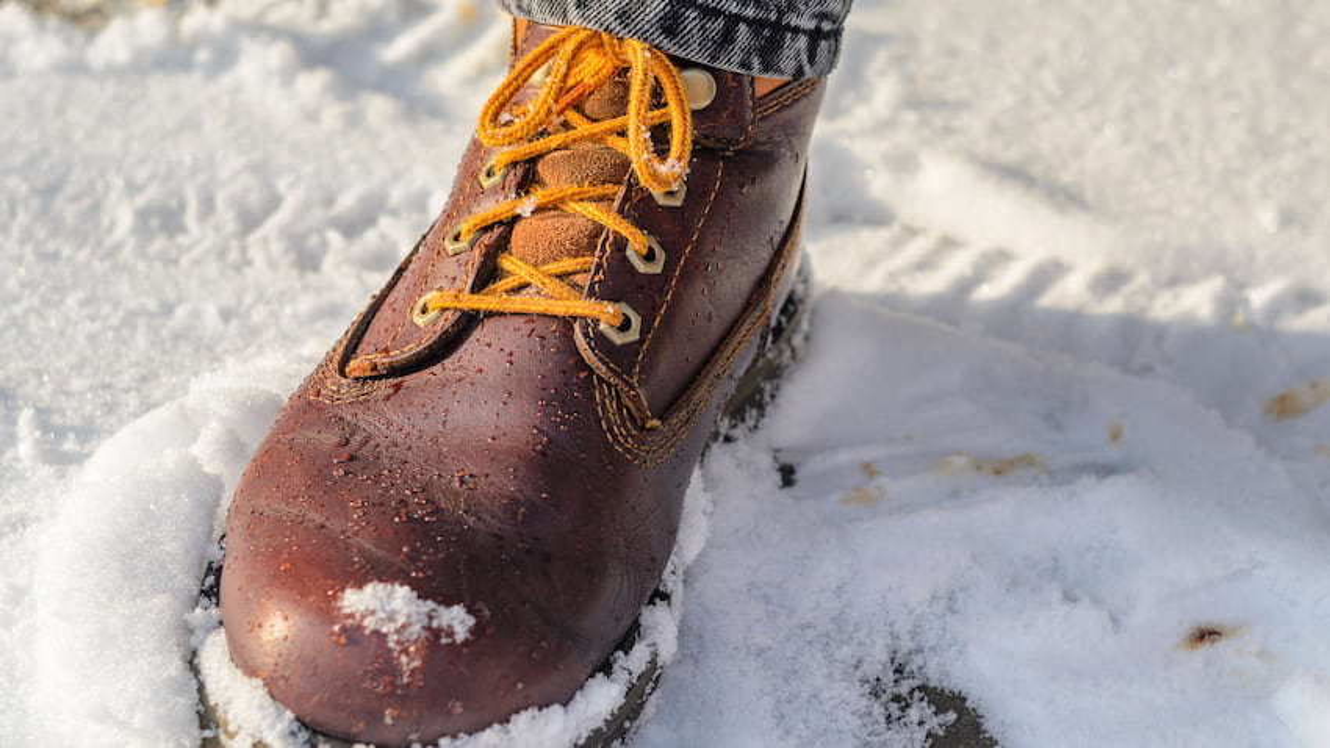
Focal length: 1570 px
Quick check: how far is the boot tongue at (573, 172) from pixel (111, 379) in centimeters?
19.9
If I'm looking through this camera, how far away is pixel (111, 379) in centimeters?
54.1
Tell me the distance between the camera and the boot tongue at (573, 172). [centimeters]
44.6
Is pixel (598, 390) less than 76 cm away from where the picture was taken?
yes
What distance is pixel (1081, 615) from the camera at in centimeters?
47.6
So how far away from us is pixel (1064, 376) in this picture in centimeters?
57.3
